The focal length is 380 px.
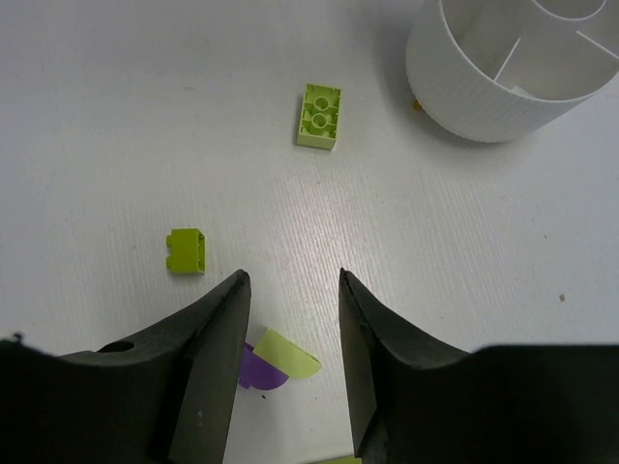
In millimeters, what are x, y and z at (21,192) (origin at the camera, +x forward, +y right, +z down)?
(298, -229, -36)

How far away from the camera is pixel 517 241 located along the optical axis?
1.102 ft

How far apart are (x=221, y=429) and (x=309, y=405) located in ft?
0.66

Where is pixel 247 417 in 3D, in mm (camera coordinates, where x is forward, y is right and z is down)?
(288, -48, 137)

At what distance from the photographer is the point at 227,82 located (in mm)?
332

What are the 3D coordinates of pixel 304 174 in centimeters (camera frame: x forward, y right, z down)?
(32.6, -0.5, -5.4)

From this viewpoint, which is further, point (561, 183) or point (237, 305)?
point (561, 183)

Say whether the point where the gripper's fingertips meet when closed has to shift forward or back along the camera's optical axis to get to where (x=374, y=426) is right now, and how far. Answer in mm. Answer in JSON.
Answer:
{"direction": "back", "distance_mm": 74}

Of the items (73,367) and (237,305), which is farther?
(237,305)

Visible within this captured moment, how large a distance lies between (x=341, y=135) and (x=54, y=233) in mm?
249

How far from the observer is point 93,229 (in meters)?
0.30

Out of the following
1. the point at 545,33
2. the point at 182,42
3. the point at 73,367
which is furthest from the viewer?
the point at 182,42

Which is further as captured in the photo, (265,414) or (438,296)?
(438,296)

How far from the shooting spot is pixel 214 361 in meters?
0.10

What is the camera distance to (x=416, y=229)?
32.8cm

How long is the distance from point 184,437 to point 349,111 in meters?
0.31

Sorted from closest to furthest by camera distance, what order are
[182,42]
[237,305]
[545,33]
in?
[237,305], [545,33], [182,42]

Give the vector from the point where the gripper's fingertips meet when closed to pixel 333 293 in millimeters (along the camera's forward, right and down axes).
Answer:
(162, 26, 29)

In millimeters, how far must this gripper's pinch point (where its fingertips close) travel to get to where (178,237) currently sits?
156

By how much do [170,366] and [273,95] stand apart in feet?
1.00

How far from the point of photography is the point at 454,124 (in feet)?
1.02

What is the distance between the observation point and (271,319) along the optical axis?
0.991 ft

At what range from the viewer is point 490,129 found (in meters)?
0.30

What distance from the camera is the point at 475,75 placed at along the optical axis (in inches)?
10.06

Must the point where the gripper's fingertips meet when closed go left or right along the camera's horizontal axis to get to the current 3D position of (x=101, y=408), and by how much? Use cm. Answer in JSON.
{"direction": "left", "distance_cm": 2.2}

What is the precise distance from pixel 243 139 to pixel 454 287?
0.723ft

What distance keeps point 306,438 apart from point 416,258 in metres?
0.17
